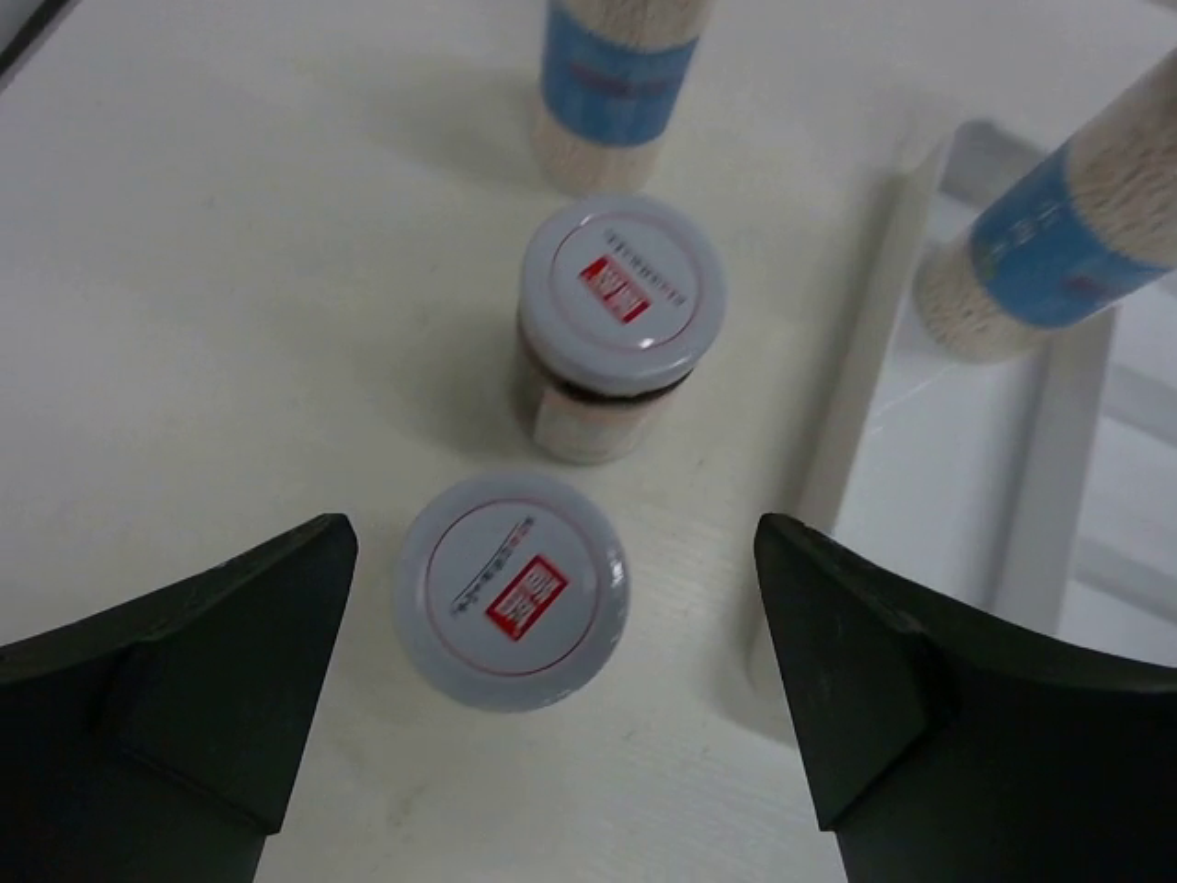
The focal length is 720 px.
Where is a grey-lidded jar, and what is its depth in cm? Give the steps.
Pixel: (622, 298)
Edges: (519, 329), (718, 329)
Apparent size = 718 - 519 = 199 px
Actual size ≈ 5.9 cm
Distance = focal length · actual size / apparent size = 720 · 5.9 / 199 = 21.3 cm
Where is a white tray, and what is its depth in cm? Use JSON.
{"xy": [995, 482], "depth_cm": 31.1}
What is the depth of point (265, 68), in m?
0.325
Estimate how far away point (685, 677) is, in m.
0.274
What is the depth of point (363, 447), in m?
0.283
